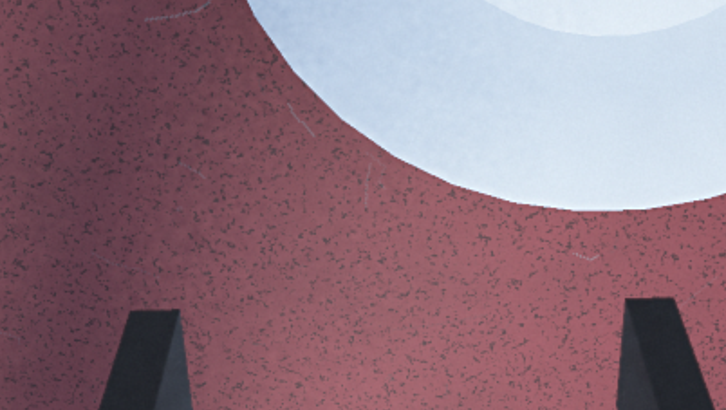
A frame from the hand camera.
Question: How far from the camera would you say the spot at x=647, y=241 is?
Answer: 36.7 centimetres

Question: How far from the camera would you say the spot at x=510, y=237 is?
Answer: 36.8 centimetres

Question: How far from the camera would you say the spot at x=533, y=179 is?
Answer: 33.3 centimetres

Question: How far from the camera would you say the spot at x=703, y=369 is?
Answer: 39.3 centimetres

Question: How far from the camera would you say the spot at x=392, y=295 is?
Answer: 38.0 centimetres

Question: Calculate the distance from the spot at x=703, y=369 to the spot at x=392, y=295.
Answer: 10.6 centimetres

